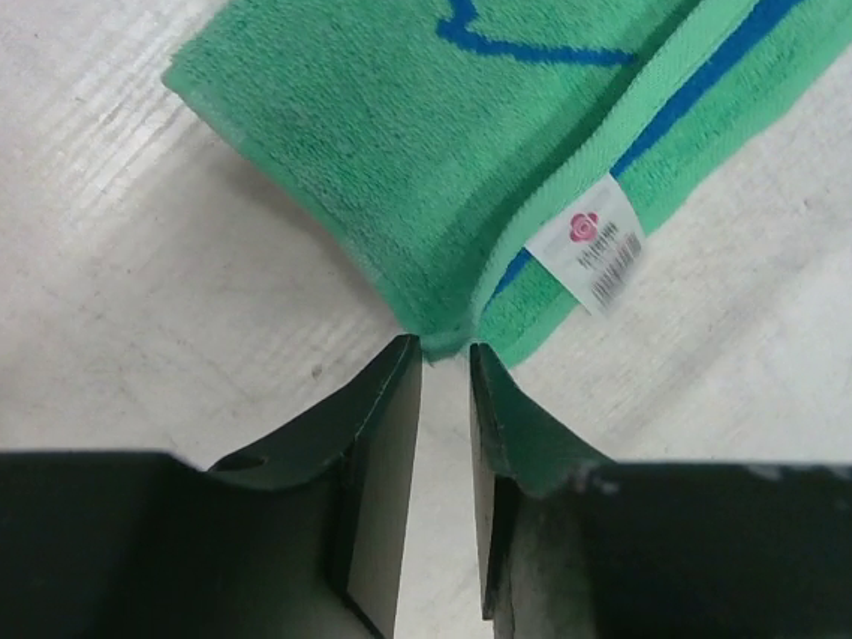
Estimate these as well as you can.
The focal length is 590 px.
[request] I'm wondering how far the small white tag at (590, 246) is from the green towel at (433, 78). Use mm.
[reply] Around 63 millimetres, point to point.
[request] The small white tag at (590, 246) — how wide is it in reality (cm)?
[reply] 3 centimetres or so.
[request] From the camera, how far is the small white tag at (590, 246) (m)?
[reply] I'd say 0.17 metres.
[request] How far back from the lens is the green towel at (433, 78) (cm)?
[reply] 15 centimetres.
